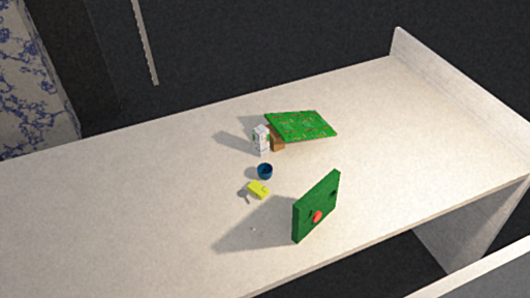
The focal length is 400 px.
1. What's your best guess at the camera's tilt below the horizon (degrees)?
46
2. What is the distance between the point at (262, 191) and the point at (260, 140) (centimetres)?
15.8
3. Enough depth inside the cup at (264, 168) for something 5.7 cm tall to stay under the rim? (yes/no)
no
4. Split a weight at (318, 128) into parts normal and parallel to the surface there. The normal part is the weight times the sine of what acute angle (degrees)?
72
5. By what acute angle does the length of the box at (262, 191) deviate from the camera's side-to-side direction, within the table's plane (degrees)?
43
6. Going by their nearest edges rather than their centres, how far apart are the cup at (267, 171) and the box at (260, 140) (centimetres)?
5.1
